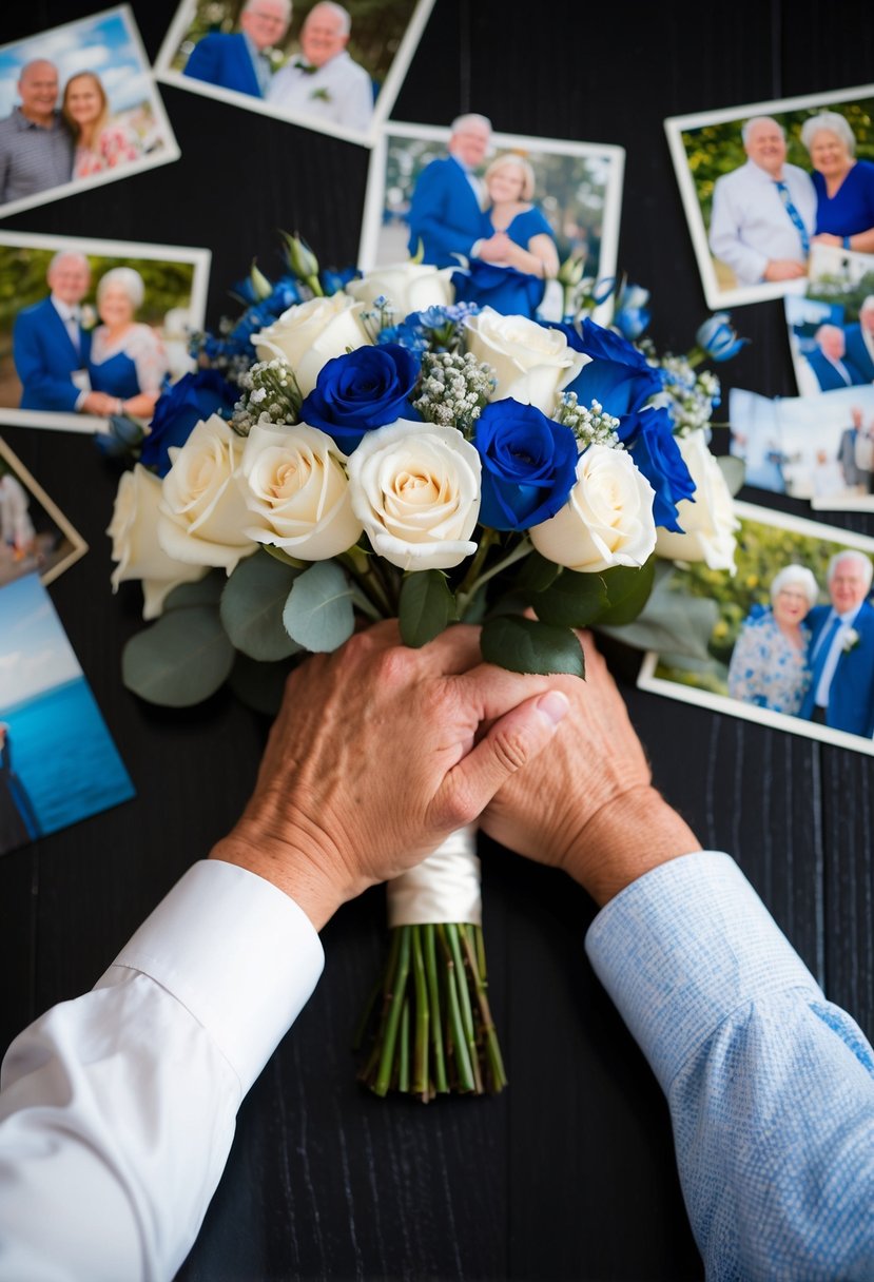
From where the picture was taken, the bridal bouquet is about 65.2 cm away.
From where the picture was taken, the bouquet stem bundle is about 75.7 cm away.
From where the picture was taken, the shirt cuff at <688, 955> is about 71.2 cm away.
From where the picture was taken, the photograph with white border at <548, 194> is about 86.0 cm away.
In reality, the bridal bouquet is 26.9 cm wide.
